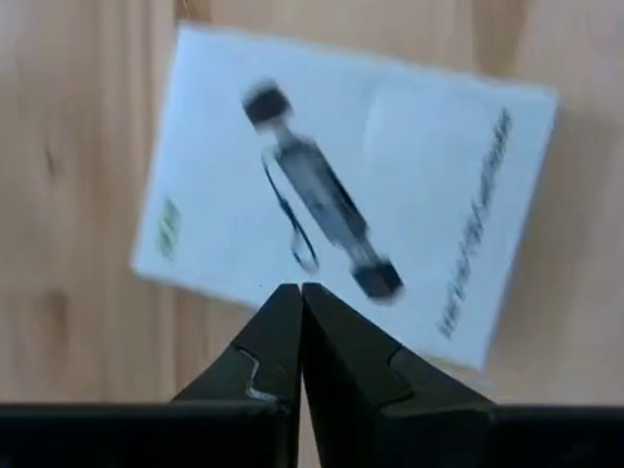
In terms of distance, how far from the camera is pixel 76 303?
0.580ft

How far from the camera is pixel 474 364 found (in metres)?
0.15

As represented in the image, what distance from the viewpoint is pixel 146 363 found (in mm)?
176

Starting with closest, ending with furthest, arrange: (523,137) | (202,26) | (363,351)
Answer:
1. (363,351)
2. (523,137)
3. (202,26)

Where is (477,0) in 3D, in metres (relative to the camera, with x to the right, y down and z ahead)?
(0.052, -0.074, 0.155)

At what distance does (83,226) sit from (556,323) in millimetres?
167

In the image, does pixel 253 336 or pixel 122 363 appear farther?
pixel 122 363

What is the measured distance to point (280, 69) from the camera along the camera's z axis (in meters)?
0.14

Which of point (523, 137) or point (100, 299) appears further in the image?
point (100, 299)

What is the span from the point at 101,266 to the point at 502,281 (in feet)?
0.45

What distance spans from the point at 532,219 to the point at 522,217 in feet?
0.06

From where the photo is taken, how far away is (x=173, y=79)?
0.490 ft

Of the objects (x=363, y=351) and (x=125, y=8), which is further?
(x=125, y=8)

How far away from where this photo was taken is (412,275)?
0.15 metres

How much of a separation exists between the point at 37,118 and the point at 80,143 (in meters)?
0.02

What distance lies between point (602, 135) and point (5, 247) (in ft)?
0.70

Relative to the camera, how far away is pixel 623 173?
15.5 cm

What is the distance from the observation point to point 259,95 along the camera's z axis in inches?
5.77

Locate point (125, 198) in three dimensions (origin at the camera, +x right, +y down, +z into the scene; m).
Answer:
(-0.069, -0.013, 0.172)

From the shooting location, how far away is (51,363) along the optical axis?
18.0cm

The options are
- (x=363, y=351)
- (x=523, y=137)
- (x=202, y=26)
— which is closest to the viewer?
(x=363, y=351)

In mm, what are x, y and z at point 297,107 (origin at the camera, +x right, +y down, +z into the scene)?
(-5, -38, 146)

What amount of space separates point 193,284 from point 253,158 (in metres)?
0.04
